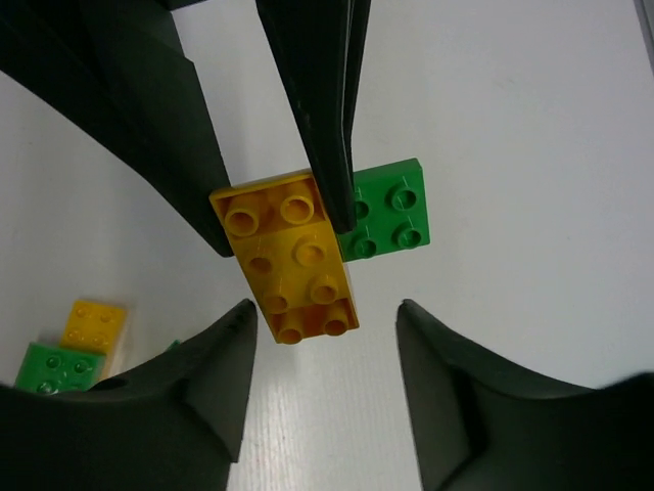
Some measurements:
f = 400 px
**Question:** How wide is the yellow lego at pixel 276,222 where the fingers would close on it? Measure in meters. No need to be exact.
**Answer:** 0.03 meters

**Question:** i need the depth for the yellow lego at pixel 276,222
A. 0.12 meters
B. 0.07 meters
C. 0.39 meters
D. 0.21 meters
**Answer:** A.

